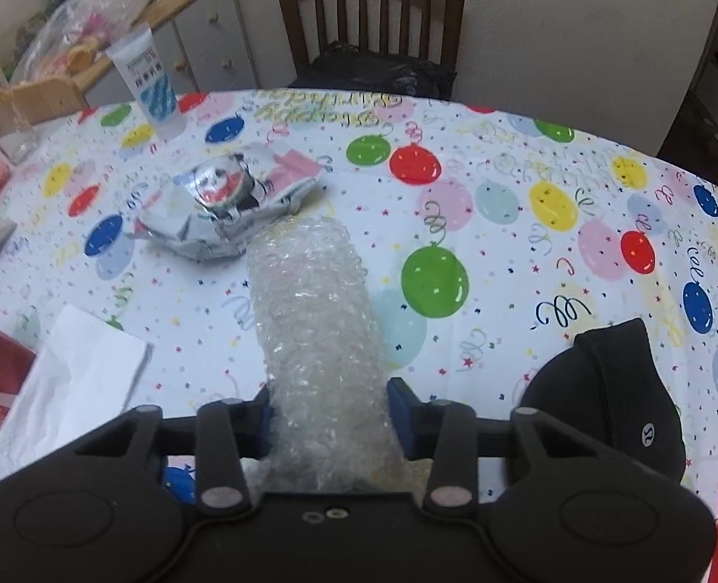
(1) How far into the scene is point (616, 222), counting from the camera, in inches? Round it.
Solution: 10 inches.
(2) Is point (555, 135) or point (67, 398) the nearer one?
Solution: Point (67, 398).
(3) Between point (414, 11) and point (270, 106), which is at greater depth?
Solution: Point (414, 11).
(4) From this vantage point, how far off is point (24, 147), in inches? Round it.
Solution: 15 inches.
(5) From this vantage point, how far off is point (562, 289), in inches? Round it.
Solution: 9 inches.
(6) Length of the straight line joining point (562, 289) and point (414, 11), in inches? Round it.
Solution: 33 inches.
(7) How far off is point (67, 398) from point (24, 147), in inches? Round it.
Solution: 17 inches.
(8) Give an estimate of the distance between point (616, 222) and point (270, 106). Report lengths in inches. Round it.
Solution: 13 inches.
